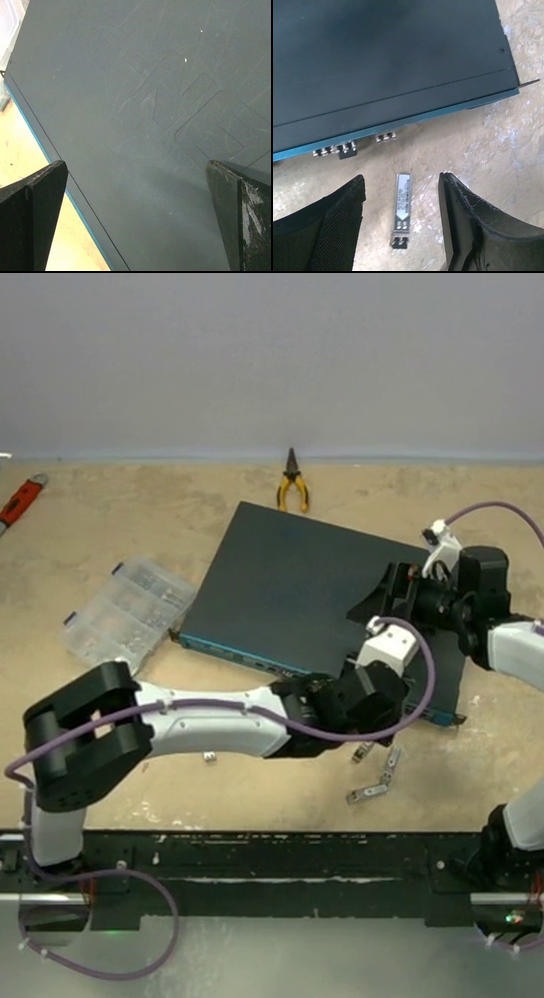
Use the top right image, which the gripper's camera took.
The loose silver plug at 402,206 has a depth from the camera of 7.7 inches.
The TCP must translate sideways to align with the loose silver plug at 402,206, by 0.2 inches left.
